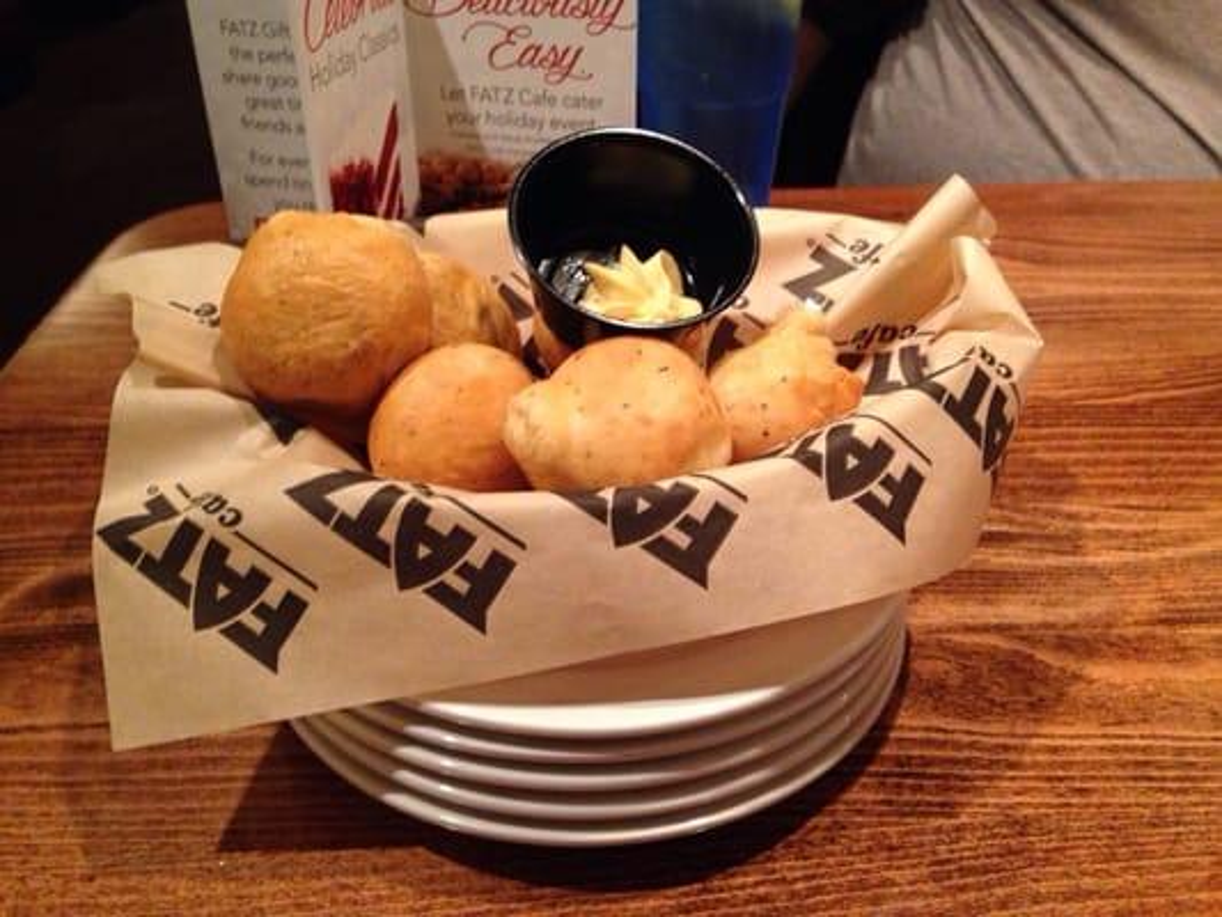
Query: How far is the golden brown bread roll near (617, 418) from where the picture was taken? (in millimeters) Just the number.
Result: 497
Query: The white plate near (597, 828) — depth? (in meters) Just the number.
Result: 0.487
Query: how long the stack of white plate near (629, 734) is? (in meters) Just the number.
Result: 0.150
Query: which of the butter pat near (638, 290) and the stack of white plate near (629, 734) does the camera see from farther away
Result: butter pat
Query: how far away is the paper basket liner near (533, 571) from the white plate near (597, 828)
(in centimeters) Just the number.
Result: 7.4
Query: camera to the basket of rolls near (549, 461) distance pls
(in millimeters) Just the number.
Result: 497
